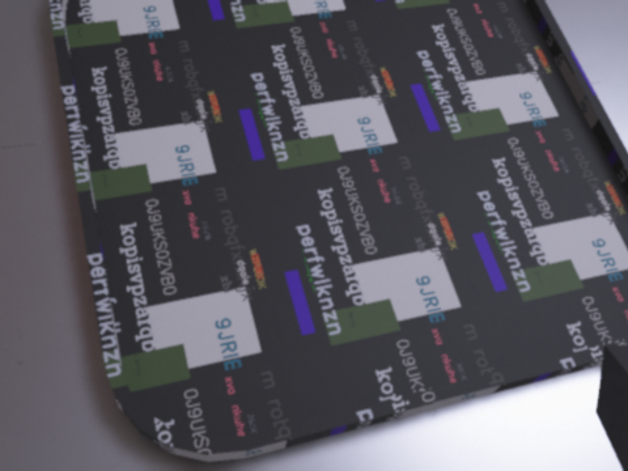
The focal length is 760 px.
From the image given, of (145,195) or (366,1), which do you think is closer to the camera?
(145,195)

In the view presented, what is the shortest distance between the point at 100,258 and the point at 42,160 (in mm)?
70

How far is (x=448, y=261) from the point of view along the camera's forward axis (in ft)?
1.21

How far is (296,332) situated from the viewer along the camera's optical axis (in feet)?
1.13

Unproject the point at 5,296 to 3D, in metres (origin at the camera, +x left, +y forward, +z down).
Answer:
(0.136, 0.341, 0.027)

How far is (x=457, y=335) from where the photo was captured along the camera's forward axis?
1.150 feet

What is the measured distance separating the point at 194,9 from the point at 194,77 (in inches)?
1.93

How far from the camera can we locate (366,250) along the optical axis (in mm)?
367

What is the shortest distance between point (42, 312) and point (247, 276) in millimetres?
91

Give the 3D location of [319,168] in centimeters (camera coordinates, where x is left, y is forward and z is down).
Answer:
(-0.3, 38.8, -3.4)

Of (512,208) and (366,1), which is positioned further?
(366,1)

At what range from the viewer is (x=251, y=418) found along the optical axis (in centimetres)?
32.3

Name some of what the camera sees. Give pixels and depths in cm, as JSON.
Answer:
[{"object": "tray", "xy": [347, 212], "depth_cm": 37.7}]

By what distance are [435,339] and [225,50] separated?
0.638ft

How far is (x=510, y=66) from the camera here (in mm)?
436

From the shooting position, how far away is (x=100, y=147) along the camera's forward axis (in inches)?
14.97

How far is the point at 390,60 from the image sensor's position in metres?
0.43
